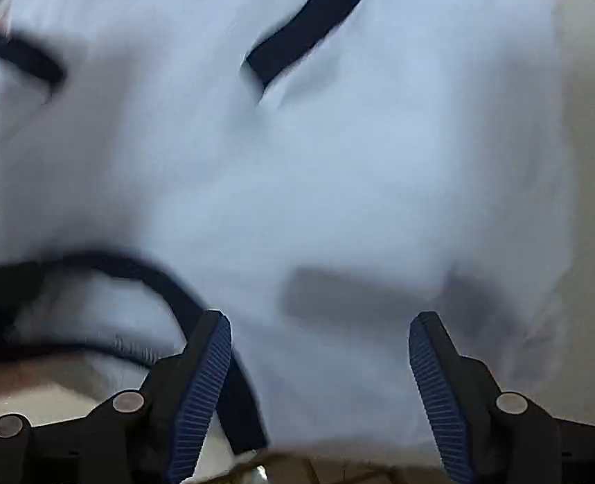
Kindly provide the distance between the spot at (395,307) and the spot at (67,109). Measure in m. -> 0.225m or so.
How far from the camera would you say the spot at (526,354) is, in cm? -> The depth is 14.4cm.
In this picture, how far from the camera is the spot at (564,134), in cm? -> It's 15.6cm away.
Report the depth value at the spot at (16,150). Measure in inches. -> It's 9.4in away.
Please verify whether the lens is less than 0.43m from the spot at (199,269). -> Yep
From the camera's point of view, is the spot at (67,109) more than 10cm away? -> Yep
